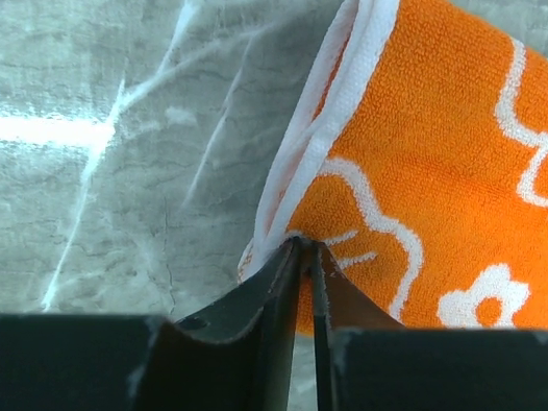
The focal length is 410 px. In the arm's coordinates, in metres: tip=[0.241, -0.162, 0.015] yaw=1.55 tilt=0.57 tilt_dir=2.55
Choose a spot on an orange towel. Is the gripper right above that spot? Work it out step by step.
Orange towel: pixel (475, 187)
Where the gripper would land: (298, 239)
Gap right in the image ≈ 0.063 m
Gap up in the image ≈ 0.021 m
Image right, in the arm's axes = (cos(yaw), sin(yaw)) = (cos(1.55), sin(1.55)) = (0.021, 1.000)
Image up, in the arm's axes = (-sin(yaw), cos(yaw)) = (-1.000, 0.021)
Move = gap right × image right + gap up × image up = 0.063 × (0.021, 1.000) + 0.021 × (-1.000, 0.021) = (-0.020, 0.063) m
Goal = tip + move = (0.241, -0.162) + (-0.020, 0.063) = (0.221, -0.099) m
Distance to move = √((-0.020)² + 0.063²) = 0.066 m
Lined up (within 0.02 m)? 0.066 ≥ 0.02, so no
